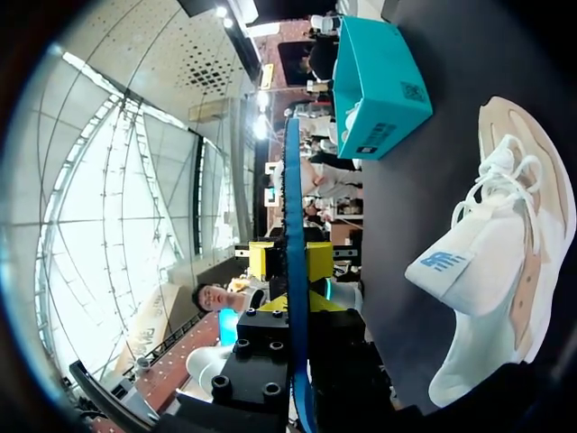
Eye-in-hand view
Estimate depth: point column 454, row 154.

21.1 centimeters

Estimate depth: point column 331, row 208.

271.9 centimeters

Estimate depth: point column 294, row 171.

8.7 centimeters

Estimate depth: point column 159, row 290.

379.3 centimeters

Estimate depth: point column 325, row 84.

414.3 centimeters

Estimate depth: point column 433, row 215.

29.3 centimeters

